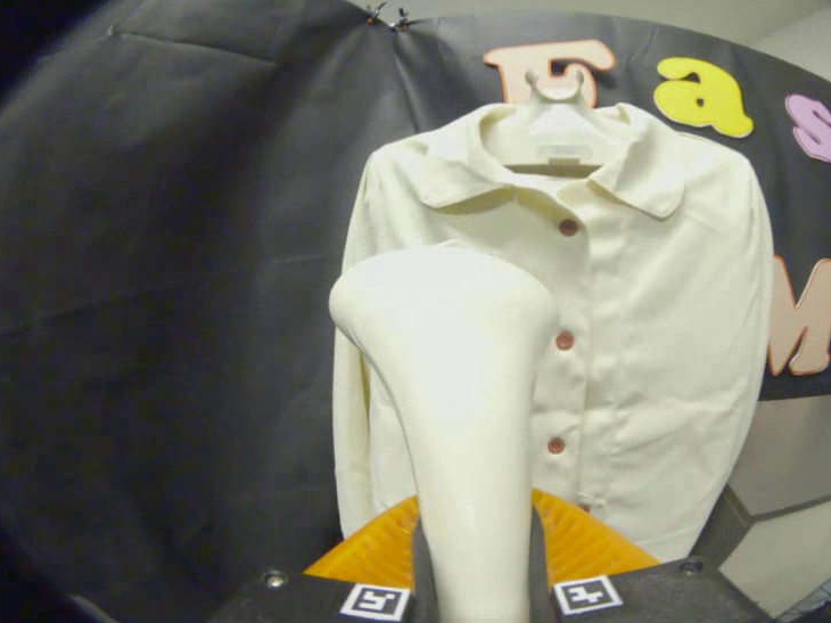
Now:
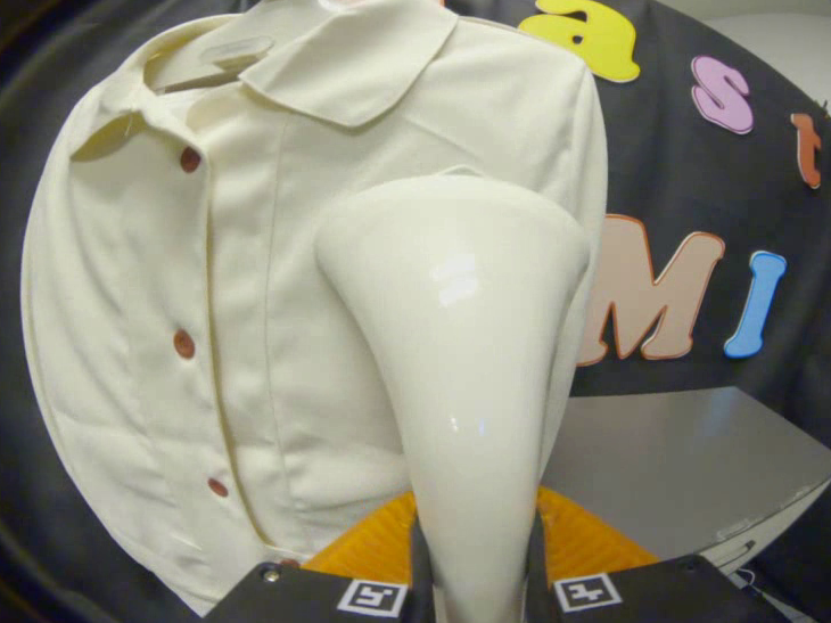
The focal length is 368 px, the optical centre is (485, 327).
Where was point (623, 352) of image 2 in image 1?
[775, 370]
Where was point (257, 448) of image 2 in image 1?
[603, 393]
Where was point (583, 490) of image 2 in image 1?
[767, 455]
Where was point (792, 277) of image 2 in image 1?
out of view
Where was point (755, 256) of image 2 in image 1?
out of view
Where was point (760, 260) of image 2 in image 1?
out of view
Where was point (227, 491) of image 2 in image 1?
[559, 435]
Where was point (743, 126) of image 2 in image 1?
out of view
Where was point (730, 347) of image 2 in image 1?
out of view
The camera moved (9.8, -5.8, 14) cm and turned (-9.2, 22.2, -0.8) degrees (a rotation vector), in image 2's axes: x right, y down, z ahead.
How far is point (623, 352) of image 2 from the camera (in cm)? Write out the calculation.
Match in image 1: (775, 370)
Lens distortion: too large to triangulate
Depth ≈ 62.7 cm
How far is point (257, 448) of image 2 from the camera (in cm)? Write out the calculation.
Match in image 1: (603, 393)
Lens distortion: too large to triangulate
Depth ≈ 15.4 cm
